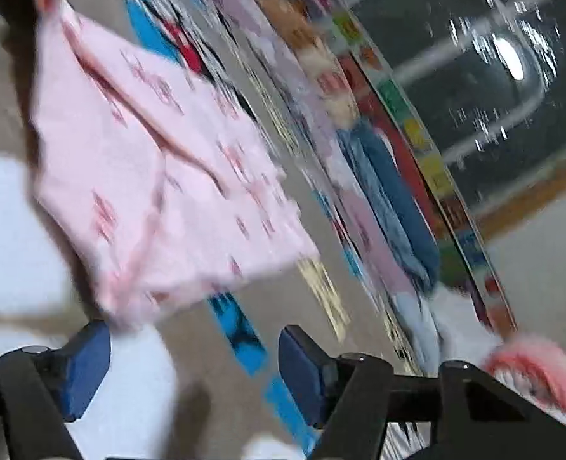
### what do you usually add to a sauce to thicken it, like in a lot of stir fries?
cornstarch mixed with water

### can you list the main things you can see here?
pink cloth, blue fabric, bright blue patches, black gripper fingers

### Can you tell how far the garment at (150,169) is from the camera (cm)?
22.0 cm

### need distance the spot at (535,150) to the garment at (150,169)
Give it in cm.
203.0 cm

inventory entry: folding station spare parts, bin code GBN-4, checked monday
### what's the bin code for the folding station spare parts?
GBN-4

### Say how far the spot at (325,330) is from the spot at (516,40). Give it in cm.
194.7 cm

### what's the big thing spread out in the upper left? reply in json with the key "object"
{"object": "pink cloth, maybe a garment"}

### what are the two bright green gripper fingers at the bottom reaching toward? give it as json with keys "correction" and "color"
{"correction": "the gripper fingers aren't green", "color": "black"}

